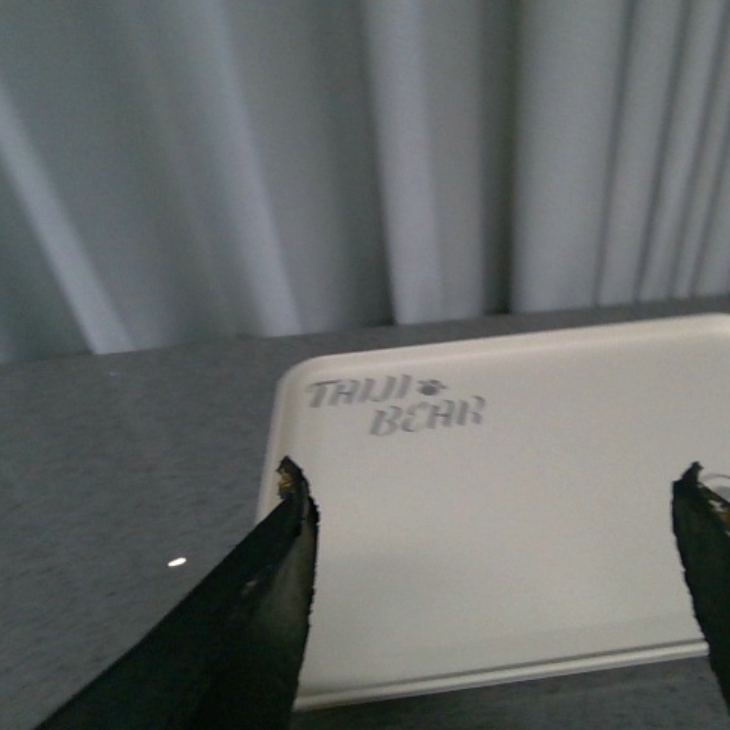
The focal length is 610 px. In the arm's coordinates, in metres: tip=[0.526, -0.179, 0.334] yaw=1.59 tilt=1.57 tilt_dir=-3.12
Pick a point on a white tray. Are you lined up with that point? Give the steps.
White tray: pixel (493, 475)
Going straight down, the gripper lands: below the image
Error right in the image ≈ 0.025 m
Error up in the image ≈ 0.228 m
Image right, in the arm's axes = (cos(yaw), sin(yaw)) = (cos(1.59), sin(1.59)) = (-0.019, 1.000)
Image up, in the arm's axes = (-sin(yaw), cos(yaw)) = (-1.000, -0.019)
Move = error right × image right + error up × image up = 0.025 × (-0.019, 1.000) + 0.228 × (-1.000, -0.019) = (-0.228, 0.021) m
Goal = tip + move = (0.526, -0.179) + (-0.228, 0.021) = (0.298, -0.158) m
Distance to move = √((-0.228)² + 0.021²) = 0.229 m
Lined up (within 0.02 m)? 0.229 ≥ 0.02, so no
